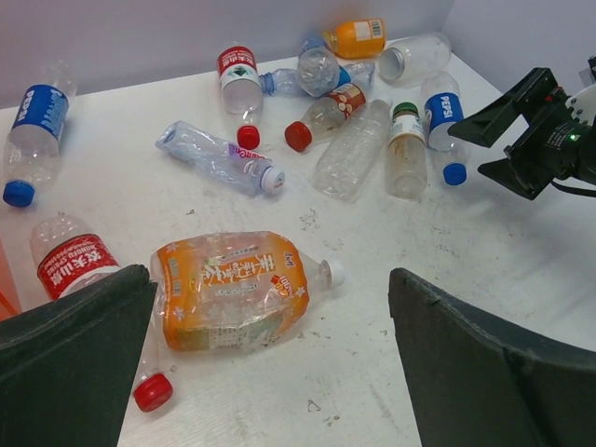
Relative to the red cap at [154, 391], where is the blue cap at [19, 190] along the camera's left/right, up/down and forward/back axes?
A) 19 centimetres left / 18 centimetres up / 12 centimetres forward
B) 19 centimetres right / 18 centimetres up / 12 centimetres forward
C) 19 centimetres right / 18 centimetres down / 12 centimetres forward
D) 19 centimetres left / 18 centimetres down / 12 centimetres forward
A
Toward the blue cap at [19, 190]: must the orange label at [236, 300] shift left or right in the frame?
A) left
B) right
A
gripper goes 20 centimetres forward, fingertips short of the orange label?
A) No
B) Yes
A
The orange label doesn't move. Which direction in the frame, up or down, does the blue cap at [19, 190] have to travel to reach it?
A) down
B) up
A
